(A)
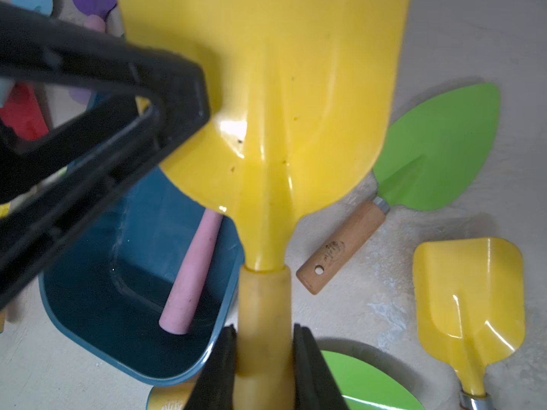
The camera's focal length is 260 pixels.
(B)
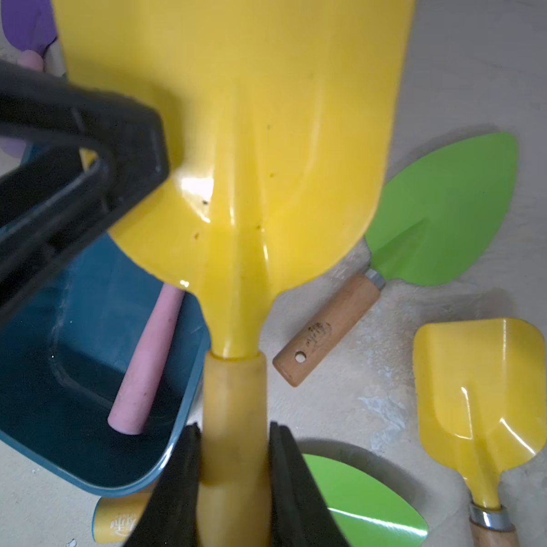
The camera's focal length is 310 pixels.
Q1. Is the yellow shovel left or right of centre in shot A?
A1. right

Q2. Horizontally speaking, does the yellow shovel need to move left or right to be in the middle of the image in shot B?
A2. left

